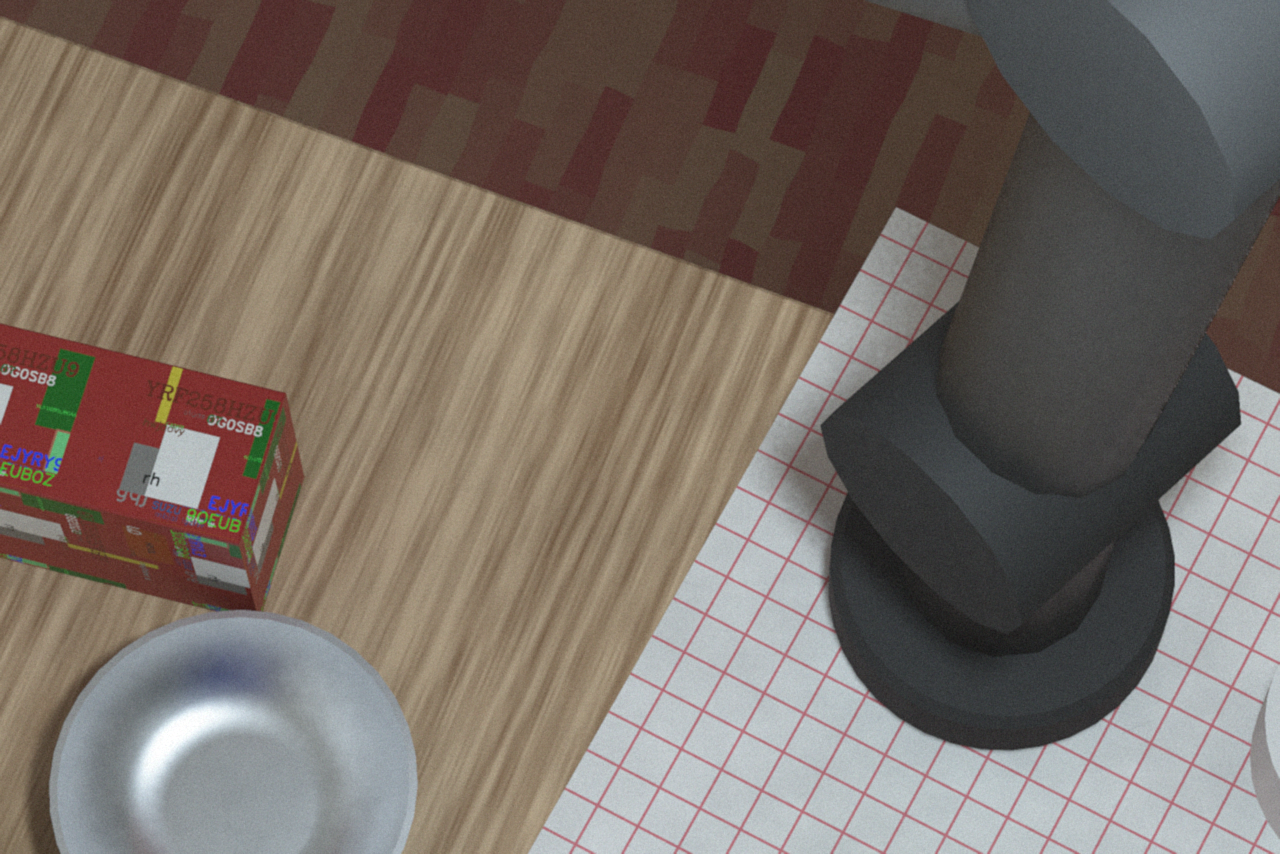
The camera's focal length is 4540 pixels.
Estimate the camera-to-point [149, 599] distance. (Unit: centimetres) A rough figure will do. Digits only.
177
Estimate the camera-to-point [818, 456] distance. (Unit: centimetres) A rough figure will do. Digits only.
179
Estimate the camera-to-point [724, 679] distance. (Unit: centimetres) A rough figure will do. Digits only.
176
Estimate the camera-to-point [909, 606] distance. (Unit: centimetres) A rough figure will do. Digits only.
173
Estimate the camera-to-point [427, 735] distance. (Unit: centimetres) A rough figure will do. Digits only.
175
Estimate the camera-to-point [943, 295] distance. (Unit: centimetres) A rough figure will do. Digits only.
181
